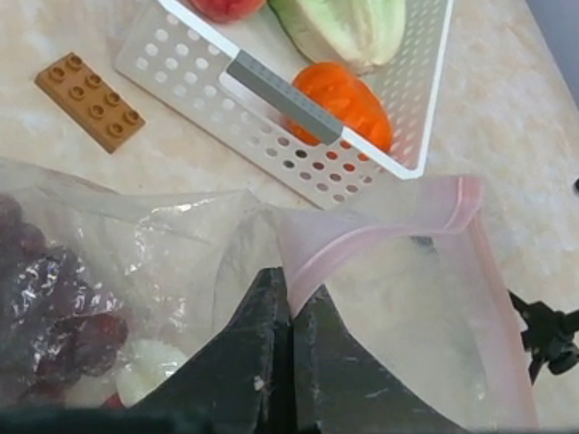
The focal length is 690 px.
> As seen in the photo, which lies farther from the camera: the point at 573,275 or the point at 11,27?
The point at 573,275.
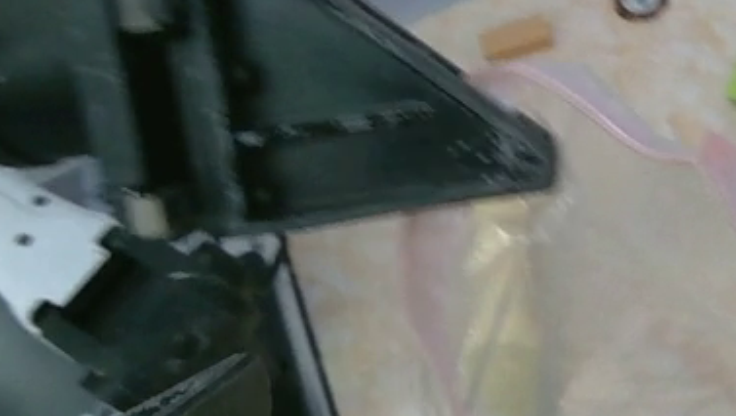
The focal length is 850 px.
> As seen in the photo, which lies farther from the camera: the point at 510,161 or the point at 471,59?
The point at 471,59.
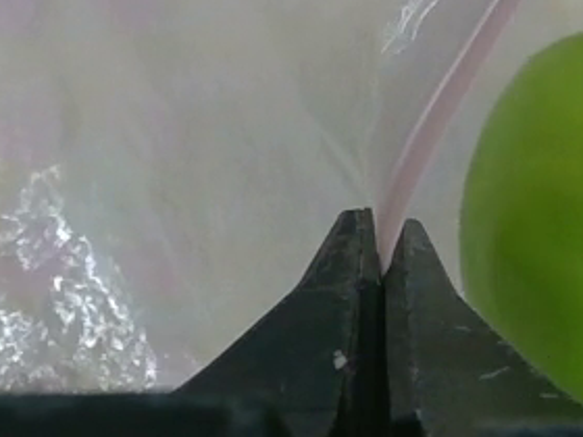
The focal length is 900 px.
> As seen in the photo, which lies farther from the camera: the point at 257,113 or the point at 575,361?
The point at 257,113.
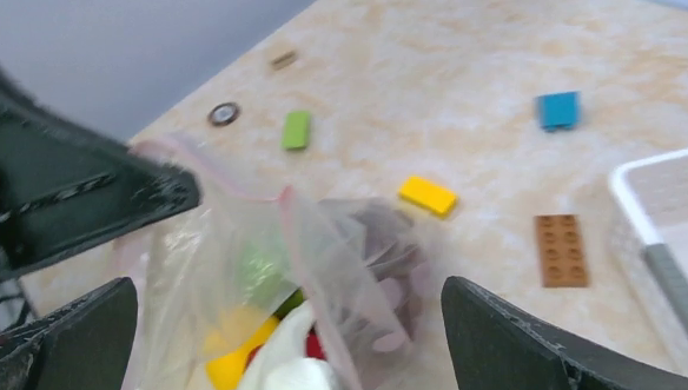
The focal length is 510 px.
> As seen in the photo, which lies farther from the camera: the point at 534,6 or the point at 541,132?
The point at 534,6.
